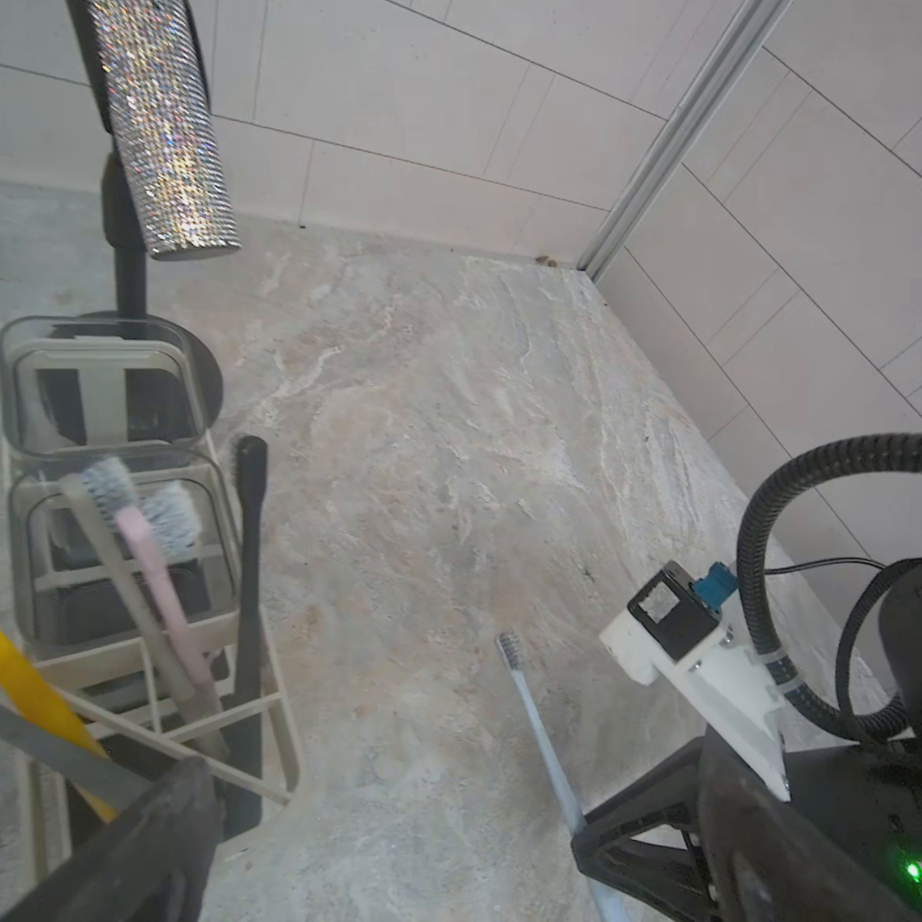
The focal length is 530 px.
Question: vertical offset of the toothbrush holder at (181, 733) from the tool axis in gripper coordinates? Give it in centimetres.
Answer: 6.4 cm down

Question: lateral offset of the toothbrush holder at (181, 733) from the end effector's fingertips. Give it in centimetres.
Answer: 9.2 cm left

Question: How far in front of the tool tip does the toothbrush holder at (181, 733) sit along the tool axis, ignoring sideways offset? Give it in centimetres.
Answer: 5.8 cm

